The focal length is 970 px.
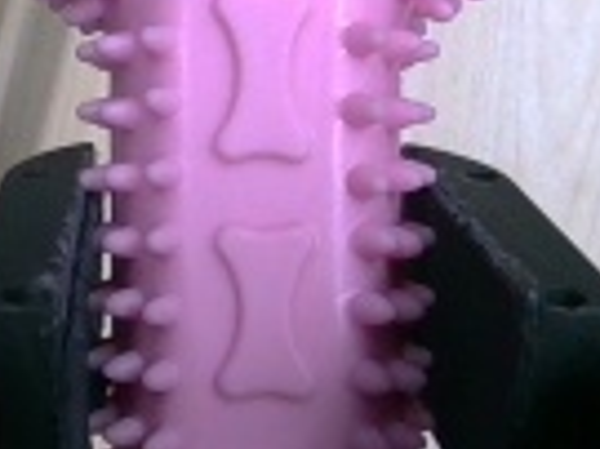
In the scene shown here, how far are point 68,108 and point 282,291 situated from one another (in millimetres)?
178

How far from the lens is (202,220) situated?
0.236 ft

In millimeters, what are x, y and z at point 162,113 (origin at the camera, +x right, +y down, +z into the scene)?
(-10, -8, 71)

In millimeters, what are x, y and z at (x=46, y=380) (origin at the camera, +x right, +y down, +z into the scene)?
(-18, 11, 68)

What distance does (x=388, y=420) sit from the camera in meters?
0.08

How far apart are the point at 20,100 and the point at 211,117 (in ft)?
0.58

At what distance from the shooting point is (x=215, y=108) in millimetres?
72

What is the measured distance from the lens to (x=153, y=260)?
7.2 cm

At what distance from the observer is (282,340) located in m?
0.07

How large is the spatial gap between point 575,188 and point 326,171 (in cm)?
19.7

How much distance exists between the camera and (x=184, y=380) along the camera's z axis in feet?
0.24

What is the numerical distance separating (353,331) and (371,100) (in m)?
0.02

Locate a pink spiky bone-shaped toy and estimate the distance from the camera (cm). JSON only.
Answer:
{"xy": [264, 55], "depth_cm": 7.2}

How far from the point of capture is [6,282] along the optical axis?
0.07 m

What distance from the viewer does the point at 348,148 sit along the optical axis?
0.07 meters
